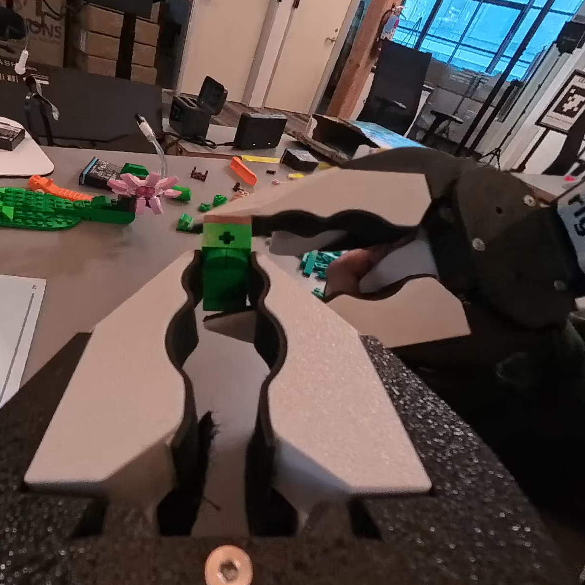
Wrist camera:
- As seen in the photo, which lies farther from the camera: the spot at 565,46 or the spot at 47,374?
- The spot at 565,46
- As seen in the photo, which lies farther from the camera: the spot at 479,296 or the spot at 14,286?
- The spot at 14,286
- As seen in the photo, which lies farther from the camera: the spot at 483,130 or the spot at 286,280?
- The spot at 483,130
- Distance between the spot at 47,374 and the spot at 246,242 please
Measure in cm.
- 7.1 cm
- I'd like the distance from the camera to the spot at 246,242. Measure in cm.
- 12.6 cm
